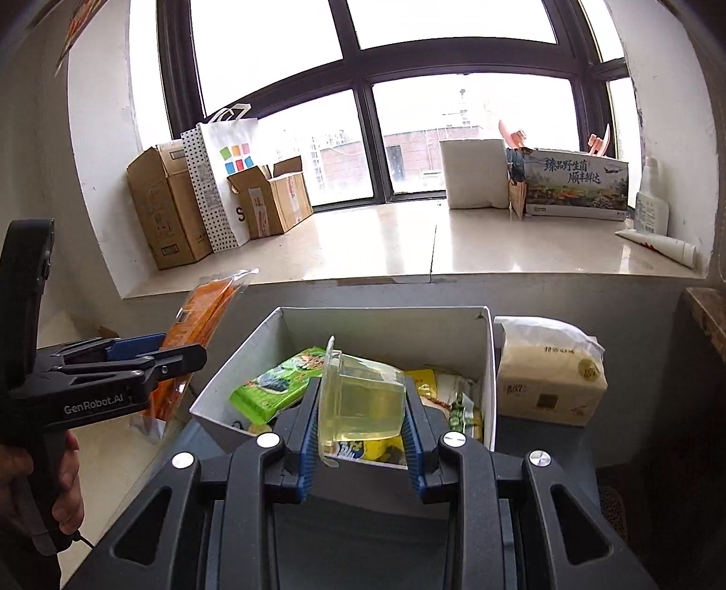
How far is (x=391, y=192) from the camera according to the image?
0.903 meters

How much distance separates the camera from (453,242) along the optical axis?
1.603ft

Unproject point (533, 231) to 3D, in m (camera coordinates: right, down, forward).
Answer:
(0.328, -0.126, 0.478)

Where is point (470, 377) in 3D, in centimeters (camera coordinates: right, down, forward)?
(13.9, 10.5, 34.0)

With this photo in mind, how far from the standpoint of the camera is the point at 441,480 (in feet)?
0.203

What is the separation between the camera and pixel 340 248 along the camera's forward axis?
0.565 meters

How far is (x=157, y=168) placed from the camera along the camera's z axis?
61.6 cm

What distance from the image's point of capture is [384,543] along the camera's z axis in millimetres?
198

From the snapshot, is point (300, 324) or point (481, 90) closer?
point (300, 324)

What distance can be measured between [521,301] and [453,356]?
131mm

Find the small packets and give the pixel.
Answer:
(461,401)

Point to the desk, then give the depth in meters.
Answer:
(208, 446), 0.332 meters

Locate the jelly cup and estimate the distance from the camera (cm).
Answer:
[361,399], 9.5 cm

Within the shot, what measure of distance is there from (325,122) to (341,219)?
1.227ft

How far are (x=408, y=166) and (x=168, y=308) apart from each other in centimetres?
81.9

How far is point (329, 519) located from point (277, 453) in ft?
0.802

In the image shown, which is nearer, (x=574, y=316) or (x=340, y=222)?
(x=574, y=316)

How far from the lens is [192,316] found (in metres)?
0.194

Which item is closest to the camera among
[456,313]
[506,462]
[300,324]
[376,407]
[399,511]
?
[506,462]

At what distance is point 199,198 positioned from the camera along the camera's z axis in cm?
72.2
